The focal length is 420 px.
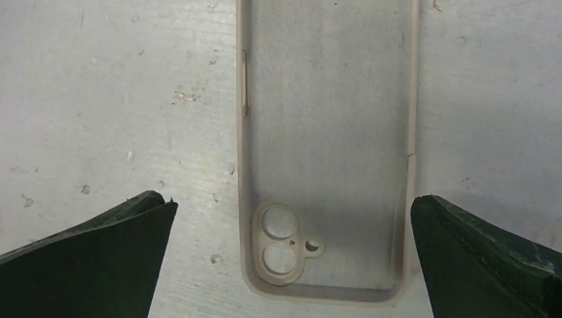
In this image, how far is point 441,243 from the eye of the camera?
119 millimetres

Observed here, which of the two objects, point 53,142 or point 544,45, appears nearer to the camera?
point 544,45

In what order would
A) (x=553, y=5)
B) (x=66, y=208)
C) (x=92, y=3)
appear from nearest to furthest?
(x=553, y=5) → (x=92, y=3) → (x=66, y=208)

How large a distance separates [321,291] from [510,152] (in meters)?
0.106

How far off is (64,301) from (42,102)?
6.57 inches

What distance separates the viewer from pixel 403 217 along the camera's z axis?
0.187 m

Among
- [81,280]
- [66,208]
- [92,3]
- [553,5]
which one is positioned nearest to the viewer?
[81,280]

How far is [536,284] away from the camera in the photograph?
7.2 cm

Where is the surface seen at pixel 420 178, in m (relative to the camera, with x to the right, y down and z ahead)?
(0.061, 0.008, 0.182)

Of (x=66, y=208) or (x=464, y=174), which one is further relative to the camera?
(x=66, y=208)

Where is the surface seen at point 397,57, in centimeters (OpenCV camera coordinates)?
(5.0, -4.4, 17.7)

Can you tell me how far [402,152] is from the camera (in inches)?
7.18

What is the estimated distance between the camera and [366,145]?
0.609 feet

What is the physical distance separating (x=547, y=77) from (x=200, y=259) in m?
0.177

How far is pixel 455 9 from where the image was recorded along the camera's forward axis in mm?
169

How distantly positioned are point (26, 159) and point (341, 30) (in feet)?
0.582

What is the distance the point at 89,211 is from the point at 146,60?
0.279 ft

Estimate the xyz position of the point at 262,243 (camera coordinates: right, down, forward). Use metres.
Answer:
(-0.009, 0.040, 0.204)

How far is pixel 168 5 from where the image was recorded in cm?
19.6

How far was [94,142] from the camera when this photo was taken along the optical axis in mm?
216

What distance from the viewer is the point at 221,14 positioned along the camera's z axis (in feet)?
0.627

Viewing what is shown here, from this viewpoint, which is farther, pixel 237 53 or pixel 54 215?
pixel 54 215

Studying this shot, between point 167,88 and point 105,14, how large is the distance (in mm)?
47
